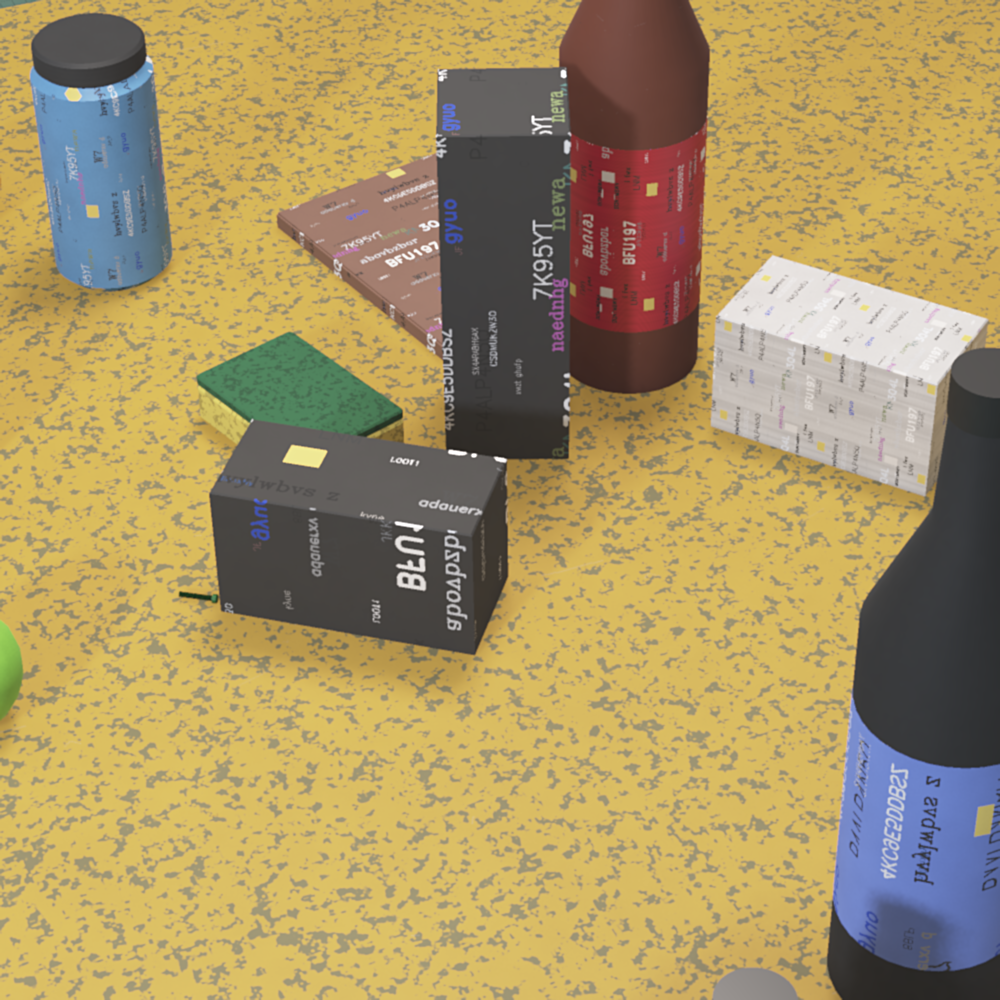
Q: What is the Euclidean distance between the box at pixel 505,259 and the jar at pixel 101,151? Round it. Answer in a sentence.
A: A straight line from the box at pixel 505,259 to the jar at pixel 101,151 would be 0.3 metres long.
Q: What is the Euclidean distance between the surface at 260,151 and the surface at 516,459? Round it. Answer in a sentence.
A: A straight line from the surface at 260,151 to the surface at 516,459 would be 0.4 metres long.
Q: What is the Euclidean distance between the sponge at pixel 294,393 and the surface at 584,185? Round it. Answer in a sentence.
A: A straight line from the sponge at pixel 294,393 to the surface at 584,185 would be 0.2 metres long.
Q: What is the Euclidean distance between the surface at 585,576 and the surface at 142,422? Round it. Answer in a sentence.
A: A straight line from the surface at 585,576 to the surface at 142,422 would be 0.3 metres long.
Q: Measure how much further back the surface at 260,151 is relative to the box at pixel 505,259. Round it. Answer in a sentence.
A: Along the optical axis, the surface at 260,151 is offset behind the box at pixel 505,259 by 0.3 metres.
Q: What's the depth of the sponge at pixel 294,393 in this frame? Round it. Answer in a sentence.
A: The distance from the camera to the sponge at pixel 294,393 is 1.4 metres.
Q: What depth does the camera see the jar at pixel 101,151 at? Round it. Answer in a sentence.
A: The jar at pixel 101,151 is at a depth of 1.4 metres.
